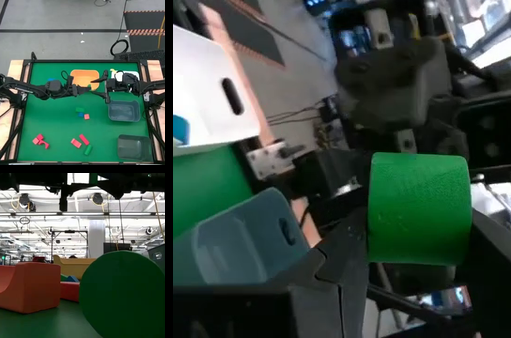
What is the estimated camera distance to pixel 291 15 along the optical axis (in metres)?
4.422

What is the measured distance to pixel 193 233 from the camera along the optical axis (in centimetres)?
28.7

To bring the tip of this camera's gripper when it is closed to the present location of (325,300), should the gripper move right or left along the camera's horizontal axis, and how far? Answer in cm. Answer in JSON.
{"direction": "left", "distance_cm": 2.7}

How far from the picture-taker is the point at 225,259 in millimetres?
418

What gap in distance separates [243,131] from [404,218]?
406 mm

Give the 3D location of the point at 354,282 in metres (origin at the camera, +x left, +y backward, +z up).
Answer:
(-0.003, -0.075, -0.028)

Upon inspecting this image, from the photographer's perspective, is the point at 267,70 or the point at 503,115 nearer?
the point at 503,115

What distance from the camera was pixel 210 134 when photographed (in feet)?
1.506

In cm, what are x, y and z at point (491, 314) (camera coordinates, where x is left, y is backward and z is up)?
(-3.7, -7.0, -3.6)

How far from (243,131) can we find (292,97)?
2.941m

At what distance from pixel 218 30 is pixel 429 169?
65.9 cm

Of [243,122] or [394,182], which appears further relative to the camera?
[243,122]

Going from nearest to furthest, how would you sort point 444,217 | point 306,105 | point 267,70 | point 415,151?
point 444,217
point 415,151
point 267,70
point 306,105

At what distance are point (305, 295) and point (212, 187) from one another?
1.463 ft

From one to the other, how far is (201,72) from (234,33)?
252.5cm

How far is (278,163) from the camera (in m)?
0.620

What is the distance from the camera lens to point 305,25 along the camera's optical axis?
488.5 cm

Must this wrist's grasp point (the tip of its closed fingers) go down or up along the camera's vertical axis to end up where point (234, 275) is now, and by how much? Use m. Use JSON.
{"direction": "down", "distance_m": 0.121}

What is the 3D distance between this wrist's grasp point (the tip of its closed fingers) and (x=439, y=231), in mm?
18

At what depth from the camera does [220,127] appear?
461 millimetres

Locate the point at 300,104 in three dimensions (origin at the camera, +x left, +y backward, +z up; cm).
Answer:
(43.5, -343.4, 70.6)

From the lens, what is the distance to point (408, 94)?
13.5cm

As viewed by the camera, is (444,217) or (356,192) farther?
(356,192)

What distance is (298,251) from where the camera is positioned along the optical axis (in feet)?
1.532

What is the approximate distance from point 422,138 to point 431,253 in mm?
103

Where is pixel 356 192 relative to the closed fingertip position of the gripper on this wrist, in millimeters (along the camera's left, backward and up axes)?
(-24, -844, -54)

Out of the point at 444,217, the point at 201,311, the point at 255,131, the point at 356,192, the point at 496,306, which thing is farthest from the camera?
the point at 356,192
